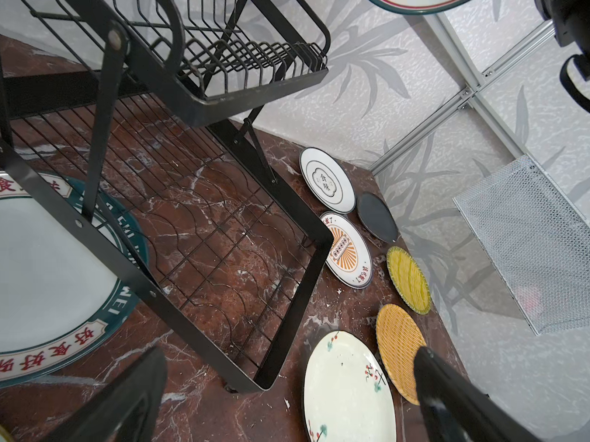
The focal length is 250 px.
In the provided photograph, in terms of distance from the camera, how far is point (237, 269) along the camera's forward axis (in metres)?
0.39

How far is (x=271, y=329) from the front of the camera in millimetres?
382

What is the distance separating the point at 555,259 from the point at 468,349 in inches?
12.45

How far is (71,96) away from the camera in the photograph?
1.023 ft

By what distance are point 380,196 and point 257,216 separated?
1.875 feet

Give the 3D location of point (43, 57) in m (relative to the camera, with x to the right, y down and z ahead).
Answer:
(-0.372, -0.227, 0.357)

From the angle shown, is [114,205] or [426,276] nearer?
[114,205]

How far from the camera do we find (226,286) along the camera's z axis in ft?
1.21

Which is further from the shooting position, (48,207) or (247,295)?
(247,295)

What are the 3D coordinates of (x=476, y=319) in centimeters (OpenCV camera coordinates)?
(52.1, 26.5, 72.2)

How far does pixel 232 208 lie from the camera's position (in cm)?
44.5

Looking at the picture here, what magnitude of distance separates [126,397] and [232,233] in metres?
0.35

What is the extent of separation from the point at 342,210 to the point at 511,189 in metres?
0.44

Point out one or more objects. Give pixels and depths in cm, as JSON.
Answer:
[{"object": "teal-rimmed plate", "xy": [14, 268], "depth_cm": 23.6}, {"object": "yellow-green woven disc", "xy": [408, 279], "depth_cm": 70.6}]

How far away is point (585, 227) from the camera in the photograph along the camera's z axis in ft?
1.84

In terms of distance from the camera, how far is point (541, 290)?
0.56m

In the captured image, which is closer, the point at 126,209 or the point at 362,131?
the point at 126,209

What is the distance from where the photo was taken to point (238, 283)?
0.38 metres
